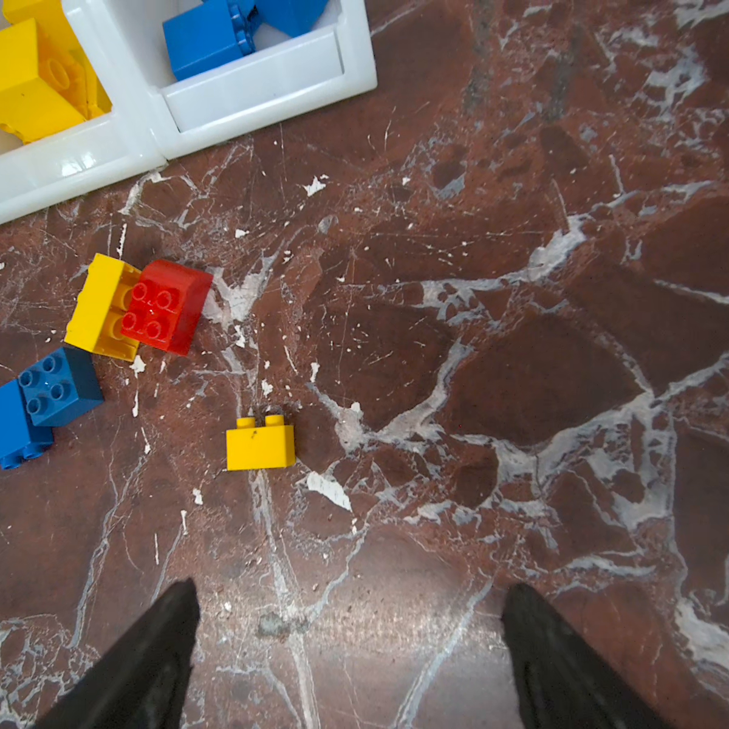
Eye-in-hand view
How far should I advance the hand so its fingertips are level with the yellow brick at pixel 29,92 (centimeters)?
Close to 18.2 cm.

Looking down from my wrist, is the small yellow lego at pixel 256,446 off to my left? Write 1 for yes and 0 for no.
1

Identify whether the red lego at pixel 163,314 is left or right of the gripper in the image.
The red lego at pixel 163,314? left.

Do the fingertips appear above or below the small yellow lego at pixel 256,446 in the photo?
The fingertips appear below the small yellow lego at pixel 256,446 in the photo.

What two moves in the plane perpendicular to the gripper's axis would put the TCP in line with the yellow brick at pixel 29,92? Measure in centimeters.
The gripper should go 15.6 cm to the left and 11.0 cm up.

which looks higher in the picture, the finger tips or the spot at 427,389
In the picture, the spot at 427,389 appears higher than the finger tips.

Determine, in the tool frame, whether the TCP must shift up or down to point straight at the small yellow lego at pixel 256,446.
It's down in the gripper's frame.

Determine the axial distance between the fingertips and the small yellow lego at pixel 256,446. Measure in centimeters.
That'd be 10.7 cm.

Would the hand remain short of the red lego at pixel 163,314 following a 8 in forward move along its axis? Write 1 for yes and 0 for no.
0

